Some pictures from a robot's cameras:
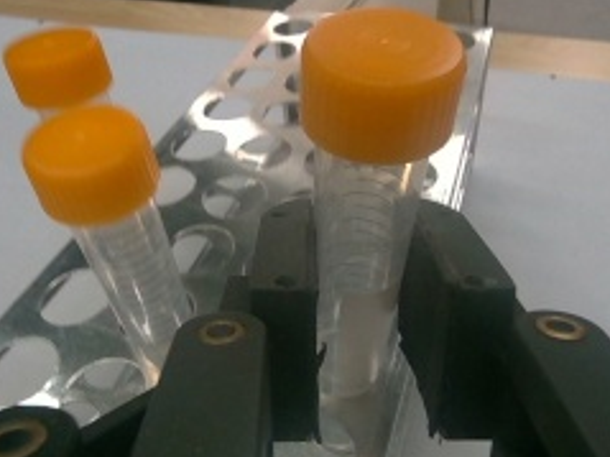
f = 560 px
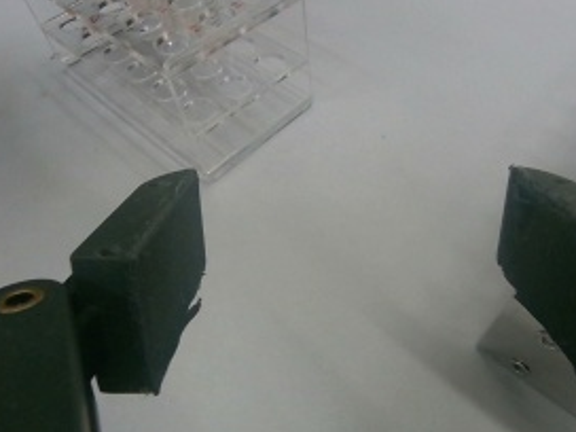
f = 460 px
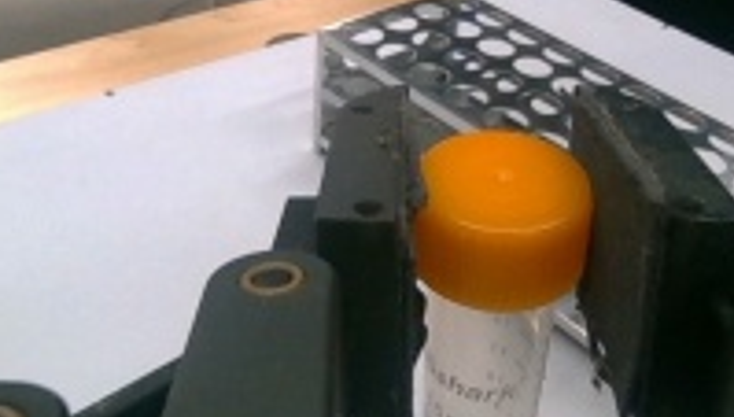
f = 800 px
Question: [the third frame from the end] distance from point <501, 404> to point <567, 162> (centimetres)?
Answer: 24.6

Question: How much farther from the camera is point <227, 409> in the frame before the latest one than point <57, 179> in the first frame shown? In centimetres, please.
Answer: 8.9

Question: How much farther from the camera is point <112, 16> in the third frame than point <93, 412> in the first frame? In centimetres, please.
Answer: 188.9

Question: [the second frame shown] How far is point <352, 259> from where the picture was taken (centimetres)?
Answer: 21.0

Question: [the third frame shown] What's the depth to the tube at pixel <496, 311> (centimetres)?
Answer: 9.7

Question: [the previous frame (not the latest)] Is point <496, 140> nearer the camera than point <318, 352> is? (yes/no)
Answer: No.

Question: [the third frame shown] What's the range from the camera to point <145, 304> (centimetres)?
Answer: 34.2

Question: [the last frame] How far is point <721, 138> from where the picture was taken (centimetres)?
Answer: 33.9

